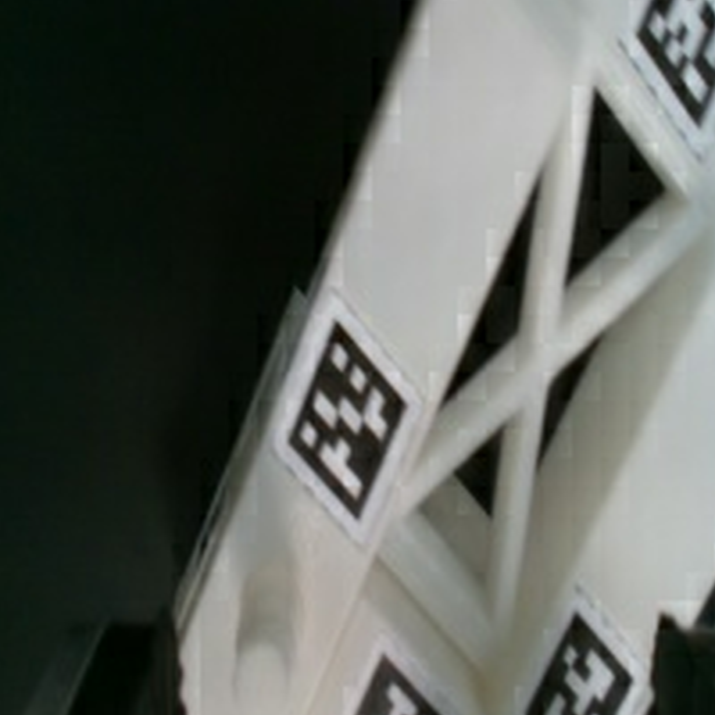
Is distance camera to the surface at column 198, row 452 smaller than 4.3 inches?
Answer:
No.
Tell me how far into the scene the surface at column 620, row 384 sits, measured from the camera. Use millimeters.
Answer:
Close to 140 millimeters.
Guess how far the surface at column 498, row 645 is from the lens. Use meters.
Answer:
That's 0.145 meters.
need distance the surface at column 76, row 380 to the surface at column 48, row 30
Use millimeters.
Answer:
Straight line: 75 millimeters.
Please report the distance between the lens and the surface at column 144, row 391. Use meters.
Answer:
Approximately 0.232 meters.
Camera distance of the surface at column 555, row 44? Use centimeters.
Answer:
It's about 11.5 centimeters away.
